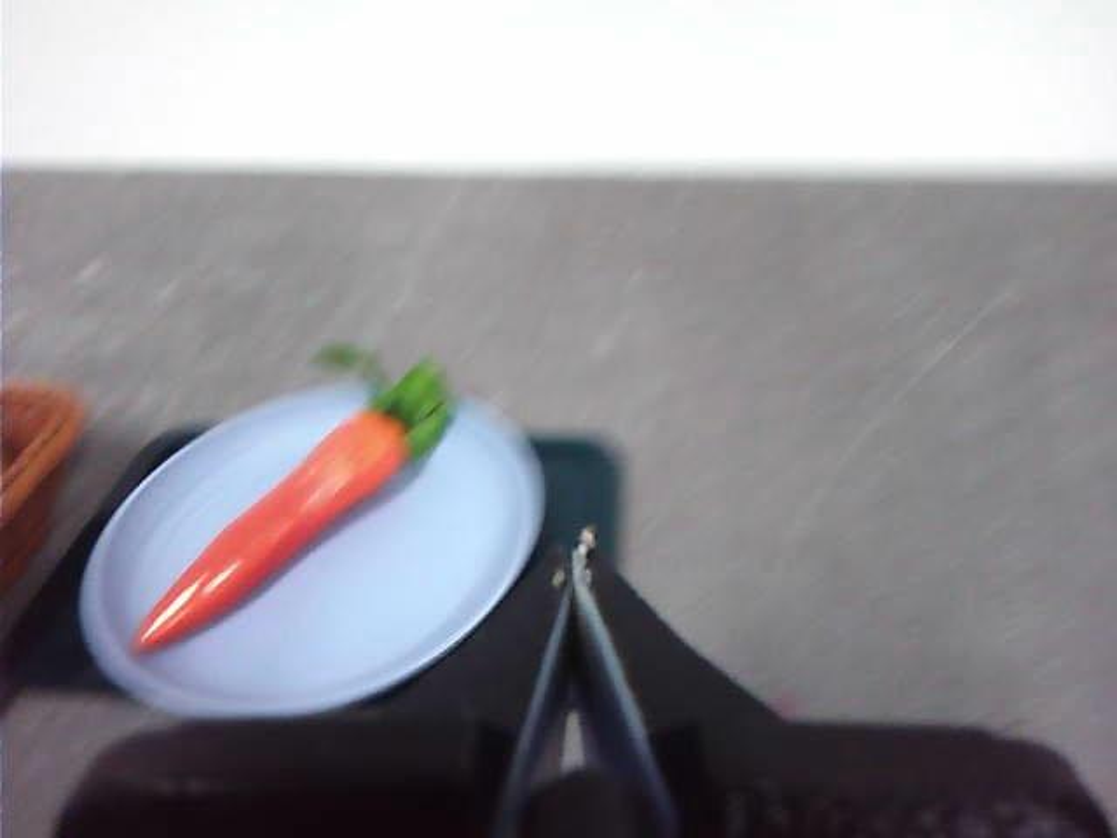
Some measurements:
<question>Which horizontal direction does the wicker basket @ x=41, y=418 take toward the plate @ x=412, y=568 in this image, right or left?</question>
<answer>right</answer>
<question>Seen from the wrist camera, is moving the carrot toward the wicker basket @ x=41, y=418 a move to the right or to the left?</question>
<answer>left</answer>
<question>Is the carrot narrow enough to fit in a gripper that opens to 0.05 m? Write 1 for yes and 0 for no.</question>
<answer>1</answer>
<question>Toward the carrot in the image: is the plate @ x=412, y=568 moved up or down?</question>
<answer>up</answer>
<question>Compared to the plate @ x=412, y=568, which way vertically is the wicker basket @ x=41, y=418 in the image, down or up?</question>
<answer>up</answer>
